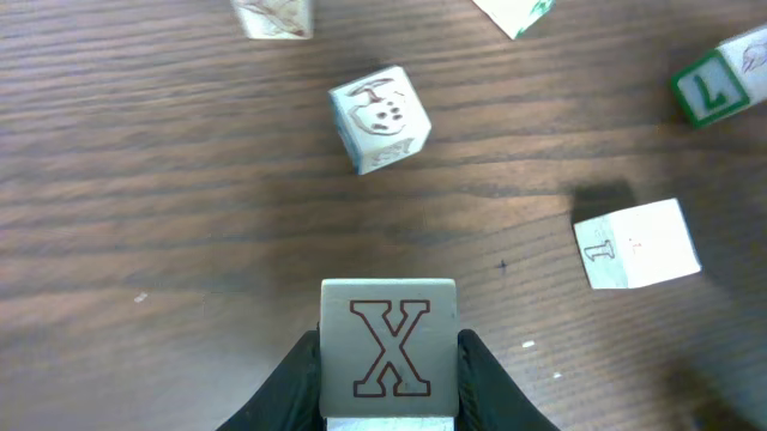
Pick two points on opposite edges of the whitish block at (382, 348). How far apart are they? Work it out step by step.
True size ~ 2.9 cm
Edges: (320, 348), (456, 348)
Apparent size = 456 - 320 = 136 px
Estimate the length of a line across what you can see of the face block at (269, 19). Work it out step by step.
True size ~ 3.2 cm
Edges: (240, 19), (310, 19)
Apparent size = 310 - 240 = 70 px
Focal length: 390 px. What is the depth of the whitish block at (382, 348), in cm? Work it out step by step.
Distance from the camera = focal length * true size / apparent size = 390 * 2.9 / 136 = 8.3 cm
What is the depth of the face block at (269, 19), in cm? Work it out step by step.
Distance from the camera = focal length * true size / apparent size = 390 * 3.2 / 70 = 17.8 cm
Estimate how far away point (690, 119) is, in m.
0.197
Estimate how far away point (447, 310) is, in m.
0.084
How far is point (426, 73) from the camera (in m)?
0.192
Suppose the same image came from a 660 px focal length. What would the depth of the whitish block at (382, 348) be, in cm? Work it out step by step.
Distance from the camera = focal length * true size / apparent size = 660 * 2.9 / 136 = 14.1 cm
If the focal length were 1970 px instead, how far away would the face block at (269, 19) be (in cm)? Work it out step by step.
Distance from the camera = focal length * true size / apparent size = 1970 * 3.2 / 70 = 90.1 cm
